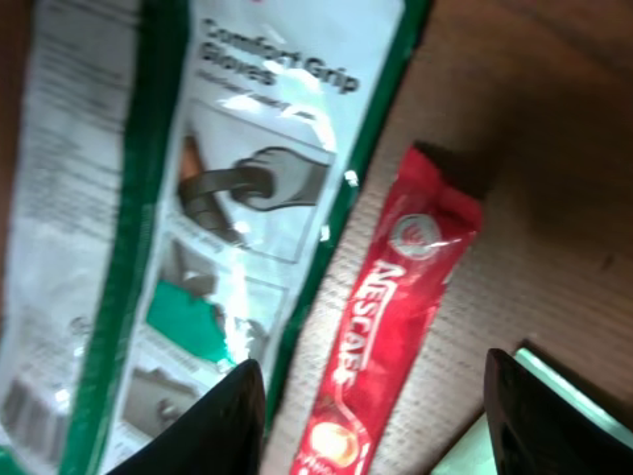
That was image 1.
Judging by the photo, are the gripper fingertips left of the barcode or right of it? Right
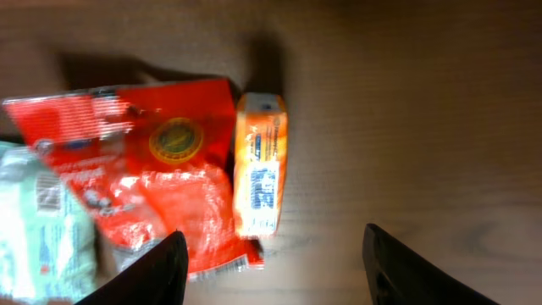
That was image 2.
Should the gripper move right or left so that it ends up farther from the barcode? Right
